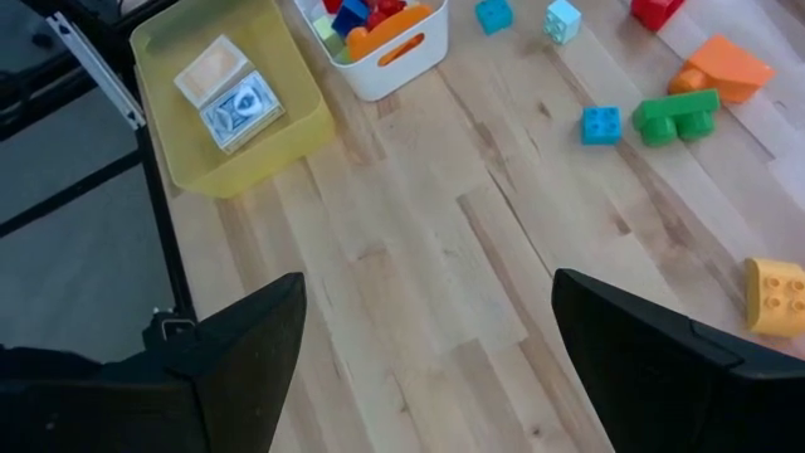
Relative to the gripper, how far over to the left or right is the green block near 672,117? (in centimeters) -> right by 24.2 cm
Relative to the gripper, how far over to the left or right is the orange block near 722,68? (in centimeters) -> right by 28.8 cm
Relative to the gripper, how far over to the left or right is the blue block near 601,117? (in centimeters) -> right by 18.6 cm
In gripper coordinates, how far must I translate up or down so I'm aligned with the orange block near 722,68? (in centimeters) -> up by 5.8 cm
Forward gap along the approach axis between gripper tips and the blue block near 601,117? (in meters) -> 0.314 m
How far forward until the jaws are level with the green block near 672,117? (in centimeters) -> 29.3 cm
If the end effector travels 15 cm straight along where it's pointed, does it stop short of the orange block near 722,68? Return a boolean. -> true
